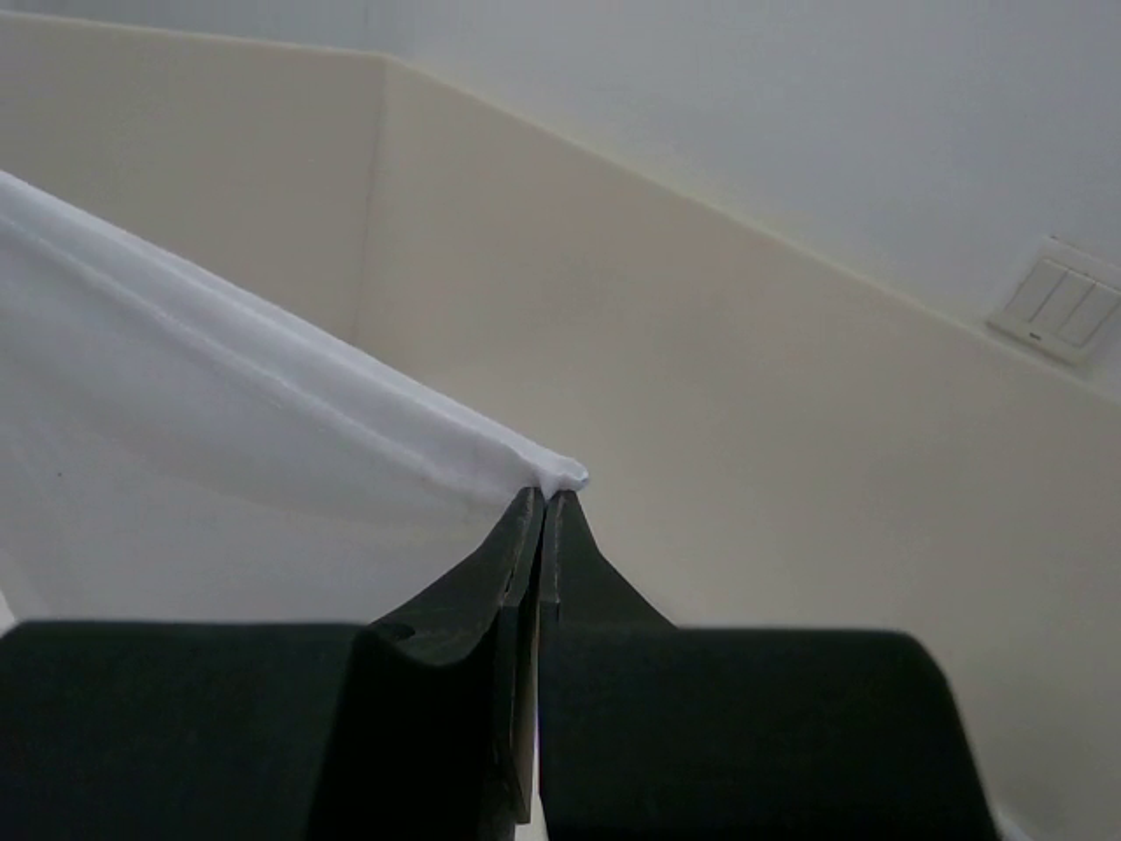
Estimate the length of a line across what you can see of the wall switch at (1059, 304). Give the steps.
True size ≈ 8.3 cm
Edge pixels: (1039, 347), (1083, 254)
Size in pixels = √((1083 − 1039)² + (347 − 254)²) = 103 px
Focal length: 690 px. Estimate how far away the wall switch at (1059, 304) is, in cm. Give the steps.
Depth = focal length × true size / size in pixels = 690 × 8.3 / 103 = 55.6 cm
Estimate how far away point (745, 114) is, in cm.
68.8
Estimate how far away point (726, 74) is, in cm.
68.6
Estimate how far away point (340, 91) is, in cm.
91.7
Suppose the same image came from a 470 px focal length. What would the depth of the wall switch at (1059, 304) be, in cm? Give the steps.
Depth = focal length × true size / size in pixels = 470 × 8.3 / 103 = 37.9 cm
